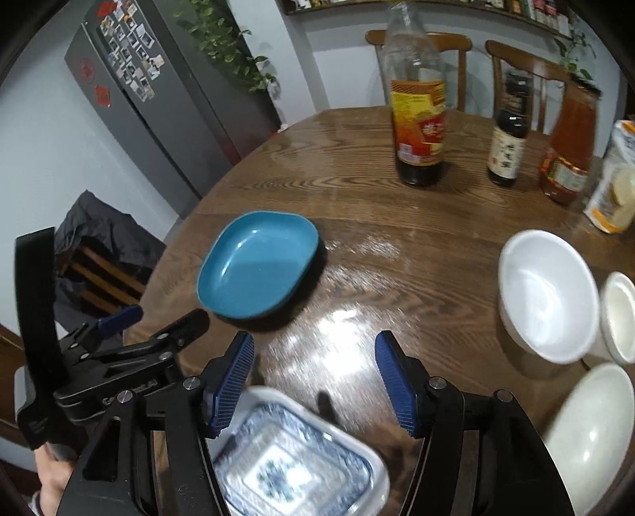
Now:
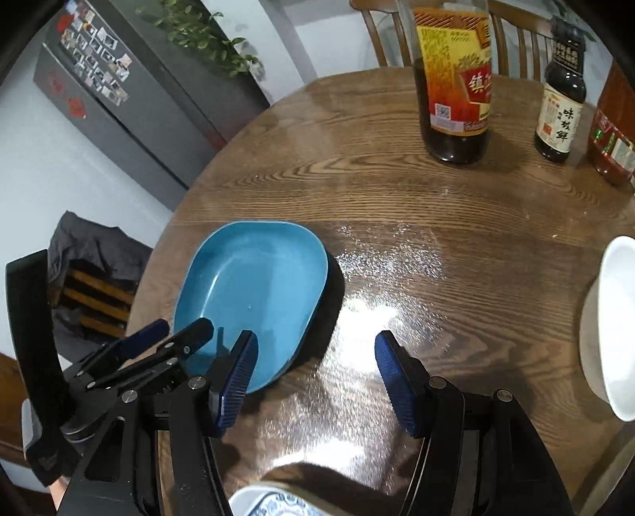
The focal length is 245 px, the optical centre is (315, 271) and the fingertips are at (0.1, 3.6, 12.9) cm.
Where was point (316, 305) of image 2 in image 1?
[305, 268]
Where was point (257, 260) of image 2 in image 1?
[267, 240]
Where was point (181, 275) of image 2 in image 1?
[204, 249]
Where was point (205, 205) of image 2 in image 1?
[227, 201]
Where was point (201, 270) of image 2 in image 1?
[225, 244]
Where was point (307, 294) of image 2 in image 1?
[300, 262]
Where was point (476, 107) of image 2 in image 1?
[428, 146]
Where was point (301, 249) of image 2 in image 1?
[301, 233]
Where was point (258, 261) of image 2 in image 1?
[268, 241]
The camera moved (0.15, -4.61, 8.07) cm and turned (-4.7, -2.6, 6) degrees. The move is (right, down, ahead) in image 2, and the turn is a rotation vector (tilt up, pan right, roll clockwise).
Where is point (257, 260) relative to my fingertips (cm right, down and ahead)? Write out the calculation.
In image 1: (267, 240)
Lens distortion: small
With the camera's turn undone = (267, 240) rotated by (4.7, 2.6, -6) degrees = (274, 224)
Disparity in y = 224 - 260 = -36 px
Pixels from centre = 224 - 271 = -47 px
Depth = (focal length * move down - pixels from centre * move ahead) / disparity = (245 * (-4.61) - (-47) * 8.07) / (-36) = (-1129.45 - (-379.29)) / (-36) = -750.16 / (-36) = 20.8 cm
Right of the camera = (x - centre x) * depth / focal length = (257 - 315) * 20.8 / 245 = -4.9 cm
Down from the camera = (y - centre y) * depth / focal length = (260 - 271) * 20.8 / 245 = -0.9 cm
Offset = (right, down, depth) - fingertips = (-4.9, -0.9, 20.8) - (0.1, 3.6, 12.9) = (-5.0, -4.5, 7.9) cm
Between the fingers? no
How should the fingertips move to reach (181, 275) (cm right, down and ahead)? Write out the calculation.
In image 1: (204, 249)
Lens distortion: large, but it has little effect on this depth
With the camera's turn undone = (204, 249) rotated by (4.7, 2.6, -6) degrees = (214, 240)
Disparity in y = 240 - 275 = -35 px
Pixels from centre = 240 - 271 = -31 px
Depth = (focal length * move down - pixels from centre * move ahead) / disparity = (245 * (-4.61) - (-31) * 8.07) / (-35) = (-1129.45 - (-250.17)) / (-35) = -879.28 / (-35) = 25.1 cm
Right of the camera ≈ -15.3 cm
Down from the camera ≈ 0.4 cm
Offset = (right, down, depth) - fingertips = (-15.3, 0.4, 25.1) - (0.1, 3.6, 12.9) = (-15.4, -3.2, 12.2) cm
Between the fingers? no
